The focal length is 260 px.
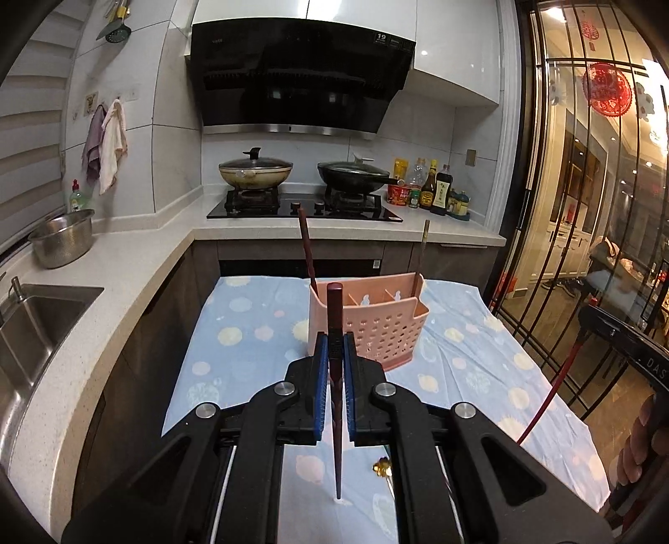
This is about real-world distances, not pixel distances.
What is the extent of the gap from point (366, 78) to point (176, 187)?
890 mm

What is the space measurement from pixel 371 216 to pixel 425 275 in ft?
1.088

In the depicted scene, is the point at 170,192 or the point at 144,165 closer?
the point at 144,165

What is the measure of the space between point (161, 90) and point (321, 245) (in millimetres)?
804

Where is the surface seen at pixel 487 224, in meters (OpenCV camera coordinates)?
(0.780, -0.240, 1.138)

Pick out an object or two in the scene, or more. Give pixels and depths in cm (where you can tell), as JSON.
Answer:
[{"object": "blue spotted tablecloth", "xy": [251, 334], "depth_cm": 43.9}, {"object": "dark red chopstick", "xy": [336, 401]}]

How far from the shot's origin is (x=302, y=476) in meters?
0.230

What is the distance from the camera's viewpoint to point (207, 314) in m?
0.471

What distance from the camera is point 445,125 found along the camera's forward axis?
130.1 centimetres

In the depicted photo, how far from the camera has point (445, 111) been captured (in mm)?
1260

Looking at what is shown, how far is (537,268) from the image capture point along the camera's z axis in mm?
2132

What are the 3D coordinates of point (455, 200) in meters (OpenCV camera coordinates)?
(0.640, -0.381, 1.229)

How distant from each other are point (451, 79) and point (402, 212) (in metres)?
0.701

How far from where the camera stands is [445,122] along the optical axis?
4.242 feet

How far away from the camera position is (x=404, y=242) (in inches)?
37.20

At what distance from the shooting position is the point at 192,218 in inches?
32.74

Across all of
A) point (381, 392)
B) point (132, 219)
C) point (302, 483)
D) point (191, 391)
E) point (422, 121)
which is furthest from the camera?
point (422, 121)

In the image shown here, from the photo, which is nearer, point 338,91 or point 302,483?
point 302,483
